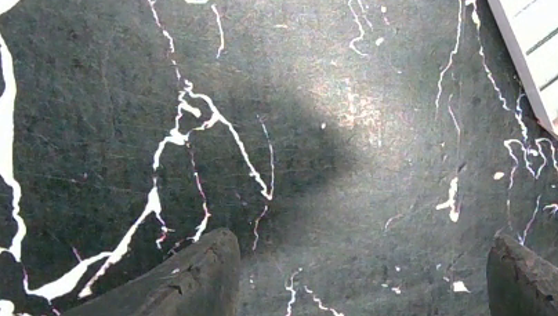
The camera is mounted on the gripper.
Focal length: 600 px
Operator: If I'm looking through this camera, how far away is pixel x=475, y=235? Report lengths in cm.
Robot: about 20.3 centimeters
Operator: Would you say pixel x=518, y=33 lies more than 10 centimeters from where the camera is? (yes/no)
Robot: yes
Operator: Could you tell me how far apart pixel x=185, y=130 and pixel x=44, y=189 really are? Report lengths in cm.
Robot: about 3.8 centimeters
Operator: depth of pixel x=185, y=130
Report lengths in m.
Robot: about 0.168 meters
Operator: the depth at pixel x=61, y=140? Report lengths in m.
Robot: about 0.160 meters
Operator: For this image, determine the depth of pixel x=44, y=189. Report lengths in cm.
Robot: about 16.3 centimeters
